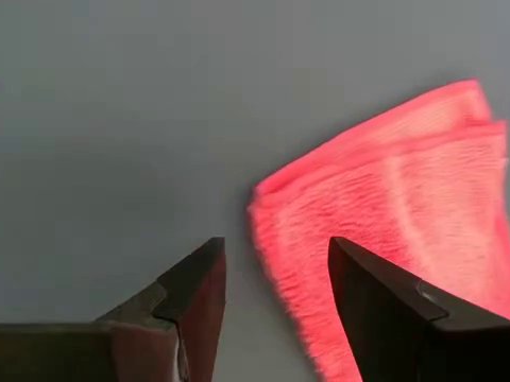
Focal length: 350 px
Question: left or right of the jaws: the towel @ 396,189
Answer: With the gripper as reference, the towel @ 396,189 sits to the right.

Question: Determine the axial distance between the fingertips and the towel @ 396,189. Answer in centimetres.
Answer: In the pointing direction, the distance still to close between the jaws and the towel @ 396,189 is 5.5 centimetres.

